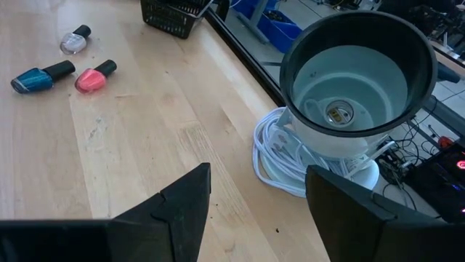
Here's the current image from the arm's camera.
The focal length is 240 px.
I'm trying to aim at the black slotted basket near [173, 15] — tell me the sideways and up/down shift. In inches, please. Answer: 4.7 inches to the left and 4.2 inches up.
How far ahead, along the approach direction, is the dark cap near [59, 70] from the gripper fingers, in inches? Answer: 7.0 inches.
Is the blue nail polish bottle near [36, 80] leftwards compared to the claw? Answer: Yes.
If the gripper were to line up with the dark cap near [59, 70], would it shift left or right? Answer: Left.
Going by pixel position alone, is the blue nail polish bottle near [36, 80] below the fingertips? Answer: No.
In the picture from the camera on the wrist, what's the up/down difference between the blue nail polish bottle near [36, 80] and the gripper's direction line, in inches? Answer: 0.8 inches up.
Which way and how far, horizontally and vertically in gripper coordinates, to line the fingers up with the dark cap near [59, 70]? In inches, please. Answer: 8.3 inches to the left and 1.2 inches up.
